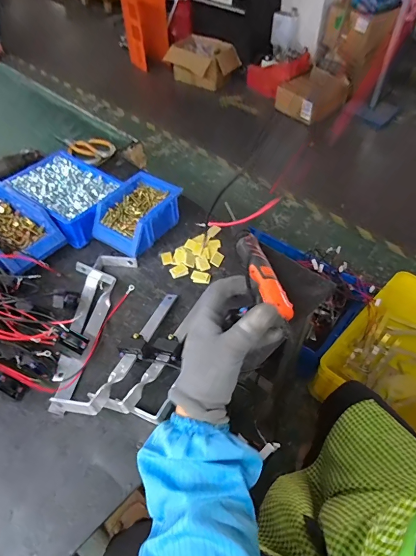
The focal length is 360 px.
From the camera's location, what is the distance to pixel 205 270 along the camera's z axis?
0.661 m

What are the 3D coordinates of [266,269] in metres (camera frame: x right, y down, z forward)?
(0.099, -0.009, 0.604)

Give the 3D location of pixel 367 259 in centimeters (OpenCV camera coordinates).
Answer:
(82.1, -8.3, 183.4)

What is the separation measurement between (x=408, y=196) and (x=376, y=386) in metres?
1.366

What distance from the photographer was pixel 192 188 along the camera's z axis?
233.9cm

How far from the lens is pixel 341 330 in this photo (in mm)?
1230

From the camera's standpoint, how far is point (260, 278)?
589 millimetres

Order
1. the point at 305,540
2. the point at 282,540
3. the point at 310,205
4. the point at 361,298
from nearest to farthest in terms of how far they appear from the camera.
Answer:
the point at 305,540 → the point at 282,540 → the point at 361,298 → the point at 310,205

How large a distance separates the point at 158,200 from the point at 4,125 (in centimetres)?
59.1

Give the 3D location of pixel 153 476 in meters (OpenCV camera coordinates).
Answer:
(-0.051, 0.188, 0.312)

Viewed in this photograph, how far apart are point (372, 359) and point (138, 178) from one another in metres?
1.127

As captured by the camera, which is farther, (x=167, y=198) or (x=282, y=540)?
(x=167, y=198)

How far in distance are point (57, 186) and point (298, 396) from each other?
104.4 centimetres

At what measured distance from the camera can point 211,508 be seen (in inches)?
11.31

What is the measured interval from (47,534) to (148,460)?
18.5cm

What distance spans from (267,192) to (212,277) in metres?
1.674

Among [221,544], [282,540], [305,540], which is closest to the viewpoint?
[221,544]

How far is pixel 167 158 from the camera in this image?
2558mm

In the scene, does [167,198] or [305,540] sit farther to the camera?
[167,198]

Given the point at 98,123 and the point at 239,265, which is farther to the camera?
the point at 98,123

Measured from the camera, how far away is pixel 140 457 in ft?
1.071

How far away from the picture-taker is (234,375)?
0.326m

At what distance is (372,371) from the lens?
131.2 cm
